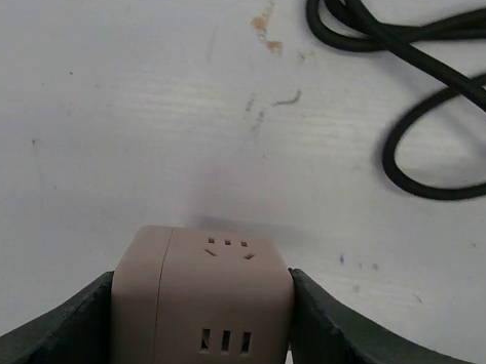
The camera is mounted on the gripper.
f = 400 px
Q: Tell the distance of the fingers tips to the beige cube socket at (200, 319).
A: 0.032 m
